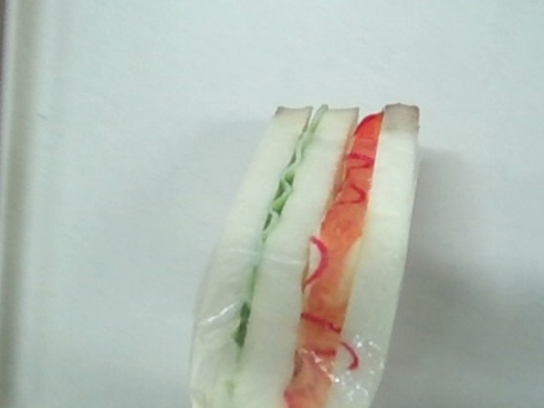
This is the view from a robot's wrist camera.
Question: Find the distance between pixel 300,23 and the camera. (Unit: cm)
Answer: 23.8

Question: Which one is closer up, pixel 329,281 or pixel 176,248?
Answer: pixel 329,281

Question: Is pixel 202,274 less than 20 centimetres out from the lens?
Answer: No.

